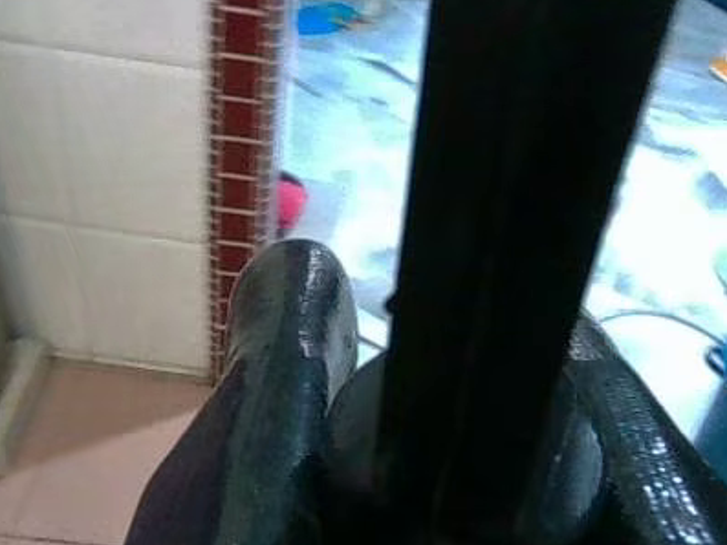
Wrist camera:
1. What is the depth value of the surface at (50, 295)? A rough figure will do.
The camera is 103 cm from the surface at (50, 295).
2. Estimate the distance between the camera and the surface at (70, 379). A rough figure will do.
About 107 cm.
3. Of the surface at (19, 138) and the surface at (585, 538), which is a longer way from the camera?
The surface at (19, 138) is the farther one.
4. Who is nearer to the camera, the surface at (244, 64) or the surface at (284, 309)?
Going with the surface at (284, 309).
